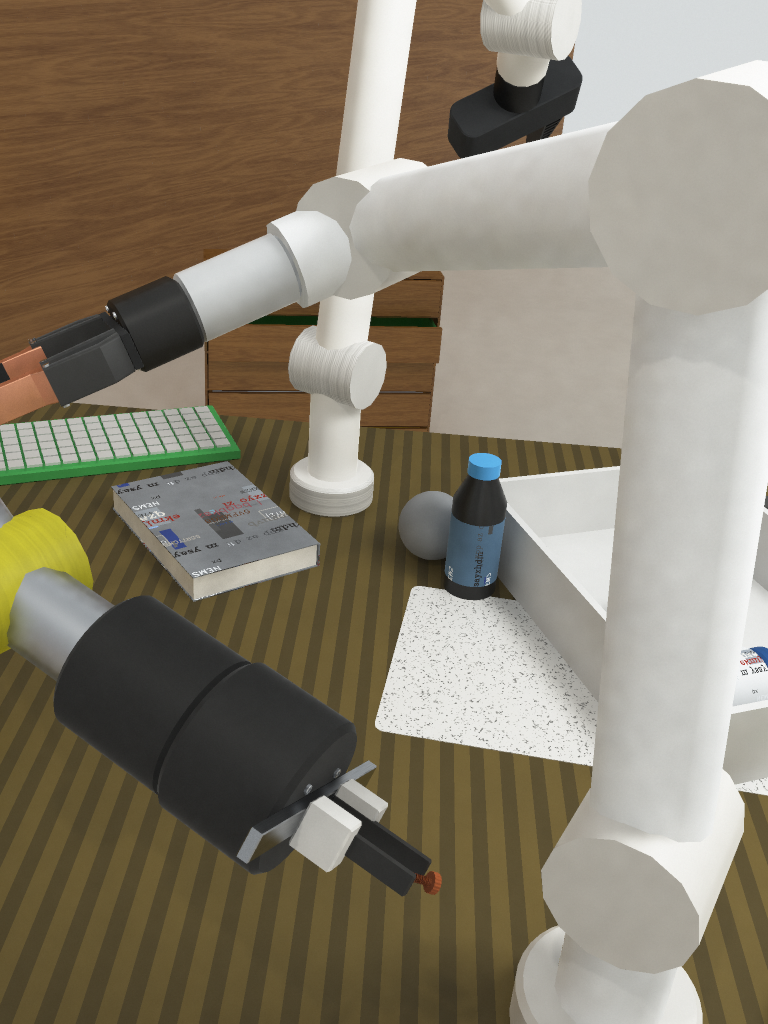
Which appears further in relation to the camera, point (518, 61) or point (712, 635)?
point (518, 61)

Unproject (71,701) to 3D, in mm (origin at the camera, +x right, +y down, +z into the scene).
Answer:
(-144, 87, 500)

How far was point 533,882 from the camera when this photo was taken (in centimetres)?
73.7

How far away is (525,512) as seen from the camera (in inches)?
44.10

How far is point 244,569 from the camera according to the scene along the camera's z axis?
40.18 inches

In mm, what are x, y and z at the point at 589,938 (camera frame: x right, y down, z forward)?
(105, 217, 555)

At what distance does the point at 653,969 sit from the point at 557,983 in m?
0.096

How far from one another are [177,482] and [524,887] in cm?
59.0

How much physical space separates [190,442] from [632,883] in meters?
0.844

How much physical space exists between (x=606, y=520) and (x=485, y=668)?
296mm

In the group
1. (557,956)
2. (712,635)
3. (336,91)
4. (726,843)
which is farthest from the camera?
(336,91)

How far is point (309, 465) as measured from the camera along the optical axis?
1.161 meters

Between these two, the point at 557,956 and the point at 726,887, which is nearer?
the point at 557,956

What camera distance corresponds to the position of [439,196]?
0.594 meters

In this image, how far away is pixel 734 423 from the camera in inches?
16.96

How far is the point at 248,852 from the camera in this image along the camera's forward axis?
434mm

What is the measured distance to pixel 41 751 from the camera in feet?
2.674
